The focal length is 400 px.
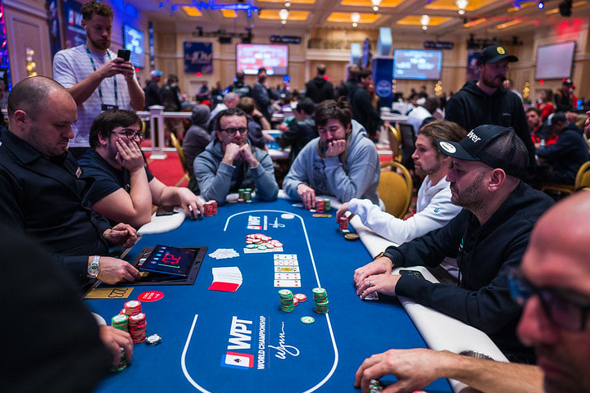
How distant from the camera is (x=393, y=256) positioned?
5.78 feet

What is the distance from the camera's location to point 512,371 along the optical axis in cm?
97

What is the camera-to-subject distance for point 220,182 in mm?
2764

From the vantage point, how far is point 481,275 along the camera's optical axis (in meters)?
1.52

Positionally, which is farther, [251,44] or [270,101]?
[251,44]

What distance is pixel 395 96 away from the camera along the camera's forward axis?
51.6 feet

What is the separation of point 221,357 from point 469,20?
15318 mm

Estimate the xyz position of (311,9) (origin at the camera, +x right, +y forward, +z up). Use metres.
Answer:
(0.57, 13.51, 6.34)

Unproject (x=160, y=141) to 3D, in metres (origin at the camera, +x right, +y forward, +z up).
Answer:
(-2.88, 8.69, 1.19)

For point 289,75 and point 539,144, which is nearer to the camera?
point 539,144

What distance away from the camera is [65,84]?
2.69 meters

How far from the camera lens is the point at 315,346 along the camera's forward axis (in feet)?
3.93

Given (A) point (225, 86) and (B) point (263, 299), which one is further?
(A) point (225, 86)

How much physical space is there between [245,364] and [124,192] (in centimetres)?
143

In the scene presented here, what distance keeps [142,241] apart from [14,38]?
24.4 feet

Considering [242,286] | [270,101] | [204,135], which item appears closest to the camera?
[242,286]

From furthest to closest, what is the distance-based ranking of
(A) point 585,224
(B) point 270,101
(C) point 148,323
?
(B) point 270,101 > (C) point 148,323 > (A) point 585,224

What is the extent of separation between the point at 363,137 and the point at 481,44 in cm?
1660

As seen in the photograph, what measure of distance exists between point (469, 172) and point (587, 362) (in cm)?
110

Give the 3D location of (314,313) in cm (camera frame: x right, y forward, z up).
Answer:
(7, 139, -40)

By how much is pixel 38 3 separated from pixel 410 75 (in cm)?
1452

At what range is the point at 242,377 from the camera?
1.06 meters

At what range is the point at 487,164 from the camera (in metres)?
1.50
